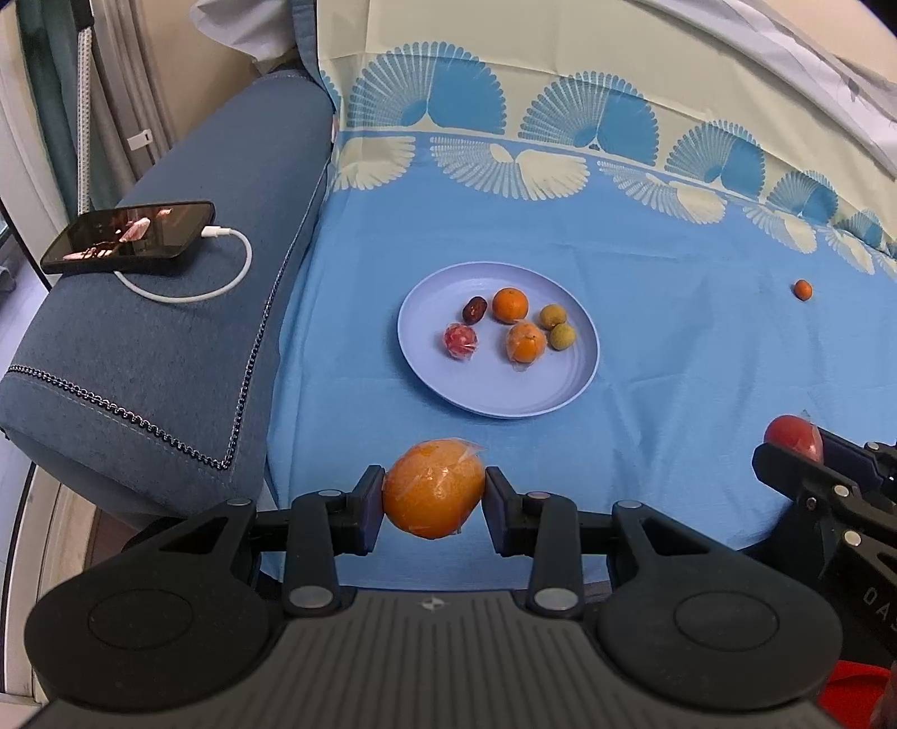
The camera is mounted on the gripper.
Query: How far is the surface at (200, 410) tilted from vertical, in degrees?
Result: 18
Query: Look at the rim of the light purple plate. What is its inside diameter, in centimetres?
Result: 18.7
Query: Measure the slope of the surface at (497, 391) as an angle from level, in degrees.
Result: 2
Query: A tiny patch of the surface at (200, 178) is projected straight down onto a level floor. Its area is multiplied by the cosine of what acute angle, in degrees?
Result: 16
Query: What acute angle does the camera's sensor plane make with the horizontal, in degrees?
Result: 36
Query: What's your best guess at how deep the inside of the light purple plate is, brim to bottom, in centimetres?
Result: 2.0
